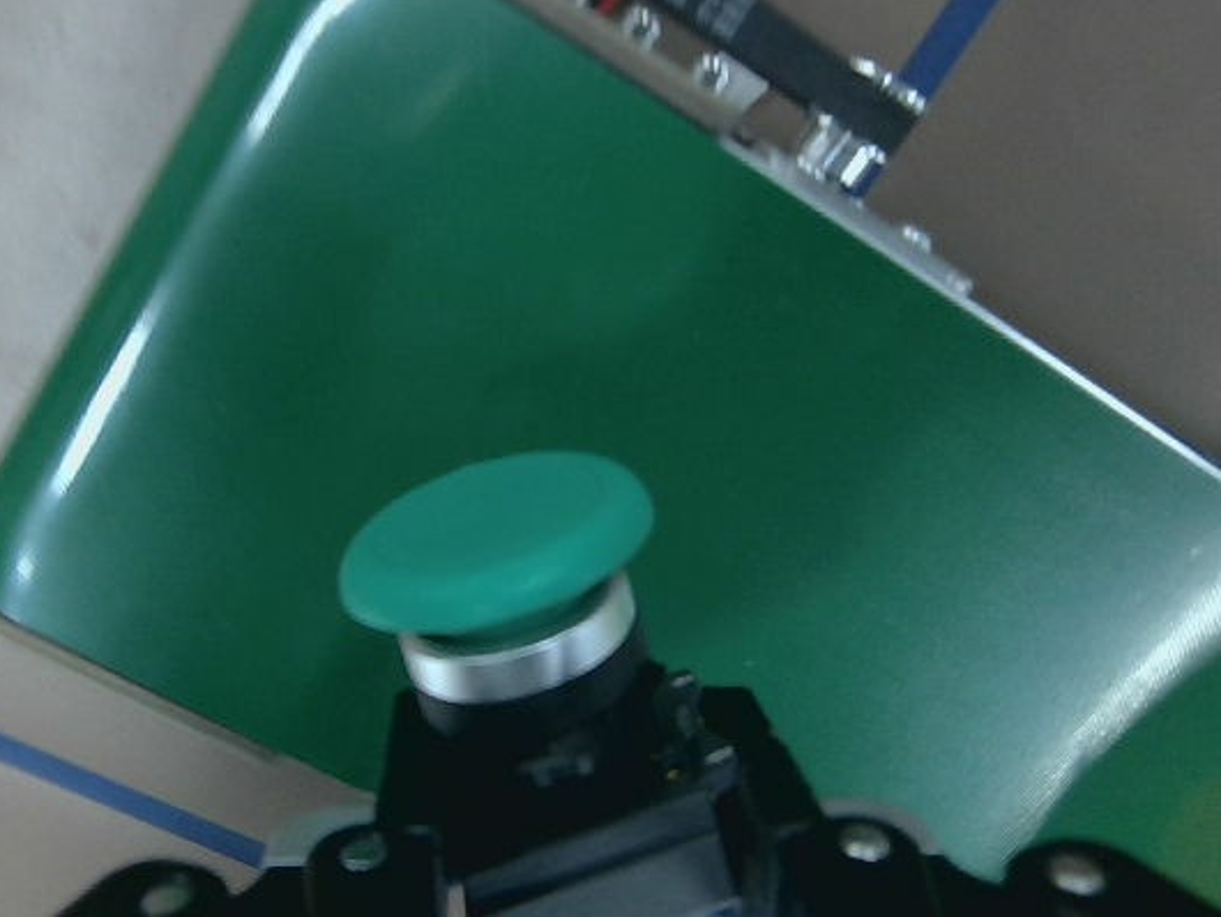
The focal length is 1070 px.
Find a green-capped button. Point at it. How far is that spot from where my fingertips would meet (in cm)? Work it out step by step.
Where the fingertips would meet: at (573, 751), depth ≈ 16.0 cm
Green-capped button: at (491, 547), depth ≈ 14.3 cm
Forward = object depth - fingertip depth = 14.3 - 16.0 = -1.7 cm
Right of the fingertips ≈ -1.2 cm
Down from the fingertips ≈ -3.4 cm
Straight-line distance = √(forward² + right² + down²) = √((-1.7)² + (-1.2)² + (-3.4)²) = 4.0 cm
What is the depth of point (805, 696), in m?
0.218
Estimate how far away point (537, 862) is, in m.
0.123
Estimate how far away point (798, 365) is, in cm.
19.4
